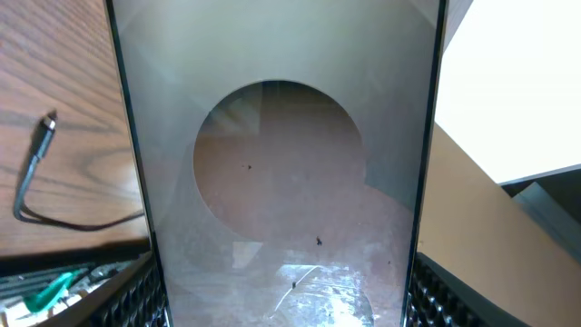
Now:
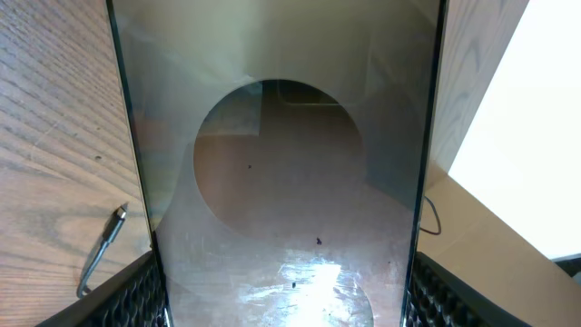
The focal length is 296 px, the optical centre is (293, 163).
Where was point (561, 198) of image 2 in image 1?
[519, 126]
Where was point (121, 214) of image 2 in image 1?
[49, 124]
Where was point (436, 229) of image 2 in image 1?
hidden
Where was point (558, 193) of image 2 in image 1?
[518, 122]
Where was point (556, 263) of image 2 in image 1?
[502, 187]
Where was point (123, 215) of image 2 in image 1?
[51, 126]
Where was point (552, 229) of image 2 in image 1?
[505, 156]
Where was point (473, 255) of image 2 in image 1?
[431, 180]
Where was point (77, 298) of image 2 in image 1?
[17, 220]
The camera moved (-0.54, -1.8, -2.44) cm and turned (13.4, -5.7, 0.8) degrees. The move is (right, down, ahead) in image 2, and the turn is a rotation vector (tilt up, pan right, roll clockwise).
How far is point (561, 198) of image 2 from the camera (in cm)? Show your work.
Same point in image 1: (519, 126)
Lens distortion: small
With the camera's turn undone = (519, 126) rotated by (-13.4, 5.7, -0.8) degrees = (569, 192)
Parallax in x = 569 - 561 = 8 px, too small to triangulate
Estimated depth ≈ 63.4 cm
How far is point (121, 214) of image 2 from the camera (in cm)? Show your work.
Same point in image 1: (49, 124)
Lens distortion: small
With the camera's turn undone = (49, 124) rotated by (-13.4, 5.7, -0.8) degrees = (95, 197)
Parallax in x = 95 - 121 = -26 px
Pixels from centre = 95 - 293 = -198 px
Depth = (focal length * move right - pixels from centre * move ahead) / parallax = (296 * (-0.54) - (-198) * (-2.44)) / (-26) = (-159.84 - 483.12) / (-26) = -642.96 / (-26) = 24.7 cm
